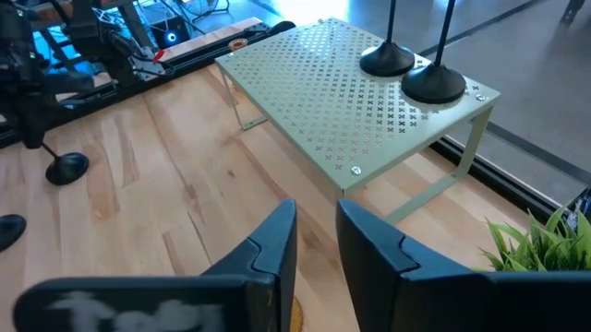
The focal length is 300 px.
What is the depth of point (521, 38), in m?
2.158
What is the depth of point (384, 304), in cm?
6.8
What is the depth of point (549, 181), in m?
1.346
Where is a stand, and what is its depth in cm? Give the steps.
Location: (66, 170)
Endpoints: (57, 184), (65, 155)
Size in pixels = sqrt((65 - 57)^2 + (184 - 155)^2) = 30 px
True size ≈ 5.4 cm
Depth = focal length * true size / size in pixels = 300 * 5.4 / 30 = 54.0 cm
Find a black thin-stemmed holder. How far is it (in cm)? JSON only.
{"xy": [434, 84], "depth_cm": 31.8}
